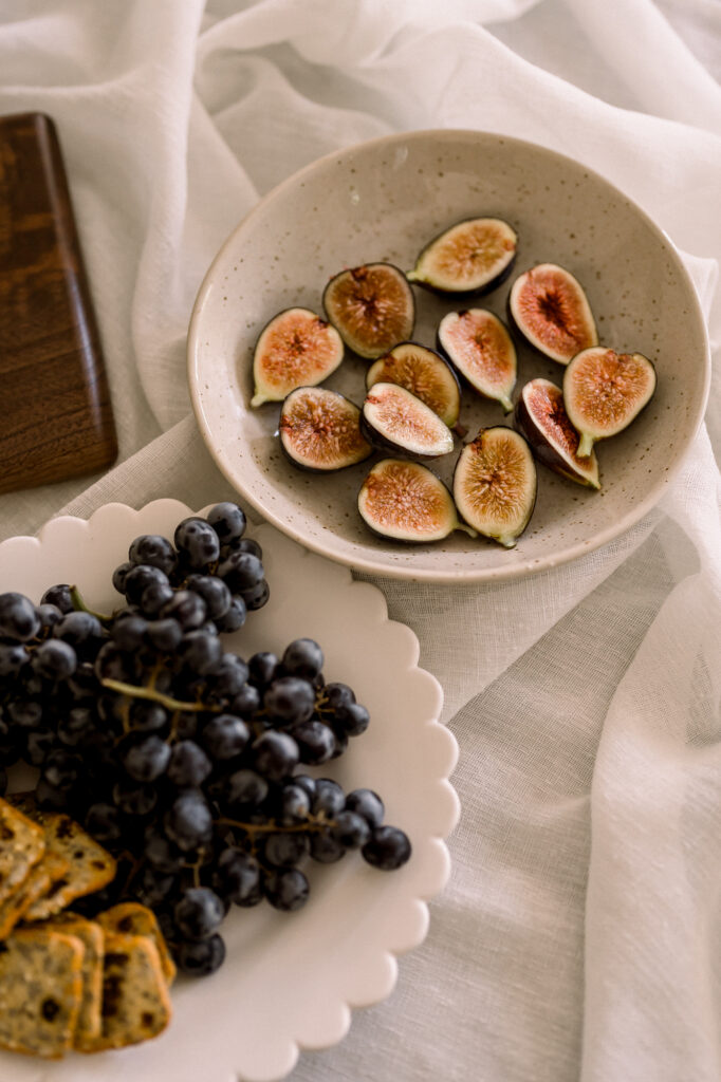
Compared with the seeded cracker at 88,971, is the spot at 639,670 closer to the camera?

No.

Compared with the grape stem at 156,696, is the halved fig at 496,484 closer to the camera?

No.

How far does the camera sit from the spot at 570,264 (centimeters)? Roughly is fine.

About 64 cm from the camera.

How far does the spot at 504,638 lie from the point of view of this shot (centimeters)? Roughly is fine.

Somewhere near 59 cm.

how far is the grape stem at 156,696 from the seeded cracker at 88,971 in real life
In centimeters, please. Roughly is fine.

10 cm or so.

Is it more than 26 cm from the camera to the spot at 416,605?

Yes.

